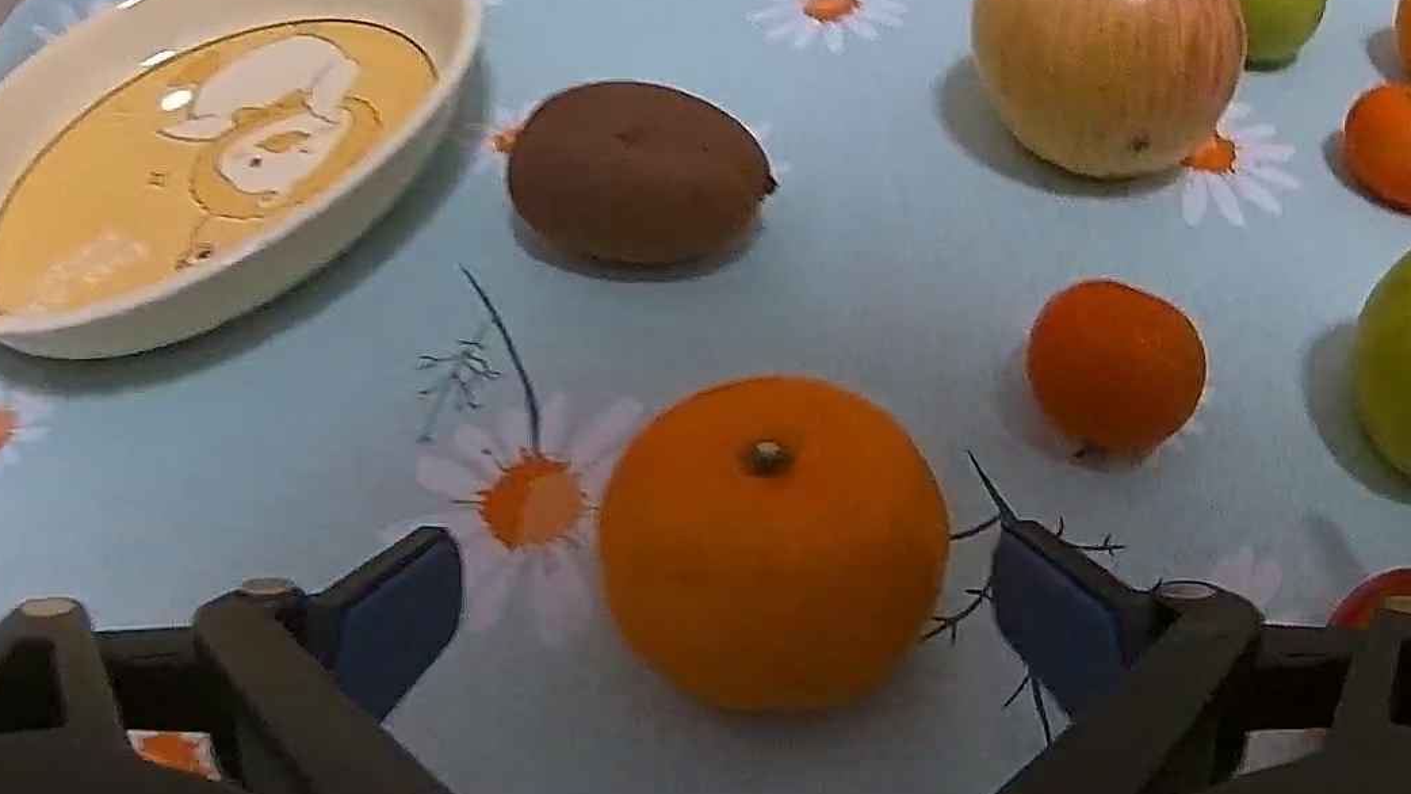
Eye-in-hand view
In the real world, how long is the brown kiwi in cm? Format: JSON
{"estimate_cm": 6.2}
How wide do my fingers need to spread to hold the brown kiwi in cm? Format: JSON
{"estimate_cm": 4.3}
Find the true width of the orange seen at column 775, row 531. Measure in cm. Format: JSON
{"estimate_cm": 5.5}
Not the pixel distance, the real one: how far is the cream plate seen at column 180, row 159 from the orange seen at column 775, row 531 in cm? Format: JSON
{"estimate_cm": 24.7}
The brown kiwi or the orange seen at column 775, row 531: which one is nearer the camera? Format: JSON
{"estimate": "orange"}
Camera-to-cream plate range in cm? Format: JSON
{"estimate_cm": 28.9}
